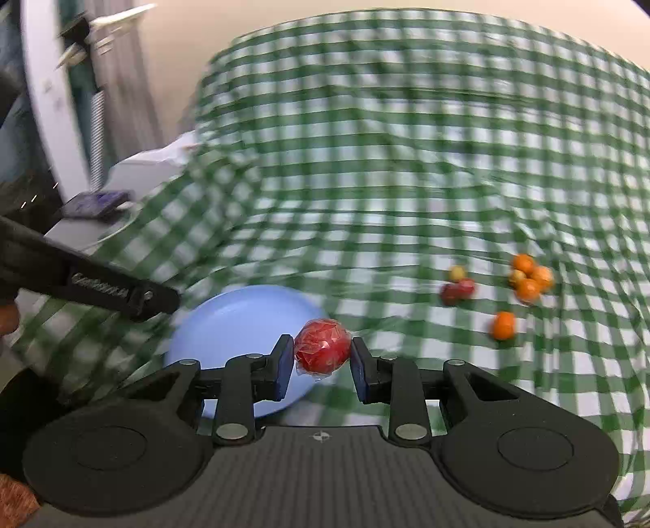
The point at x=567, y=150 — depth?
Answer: approx. 46.9 cm
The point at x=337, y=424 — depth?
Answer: approx. 27.6 cm
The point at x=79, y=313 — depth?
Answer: approx. 28.0 cm
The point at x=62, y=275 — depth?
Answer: approx. 8.4 cm
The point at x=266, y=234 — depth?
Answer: approx. 56.7 cm
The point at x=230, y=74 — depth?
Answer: approx. 60.5 cm
